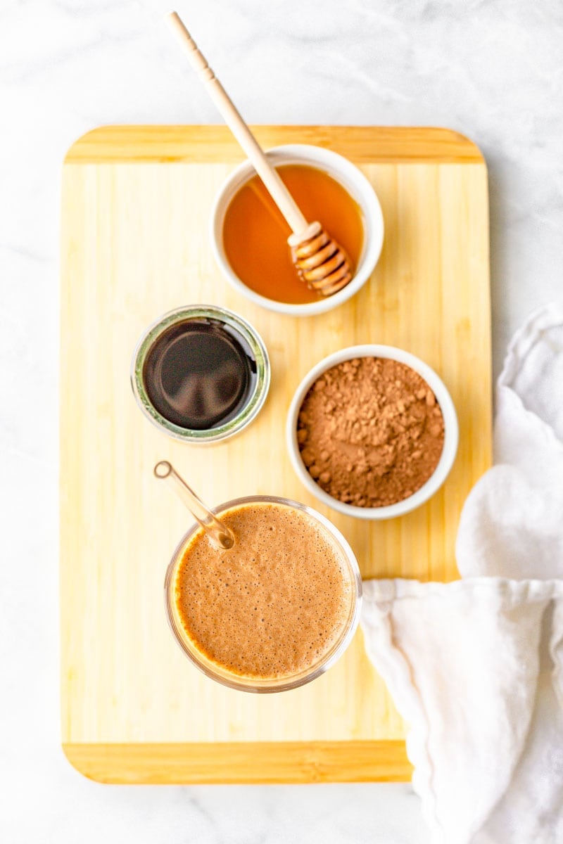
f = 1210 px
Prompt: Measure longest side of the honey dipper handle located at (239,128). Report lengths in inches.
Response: 4.7 inches

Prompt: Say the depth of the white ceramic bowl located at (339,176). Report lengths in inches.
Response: 23.6 inches

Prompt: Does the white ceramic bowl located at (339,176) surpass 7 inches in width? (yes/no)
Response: No

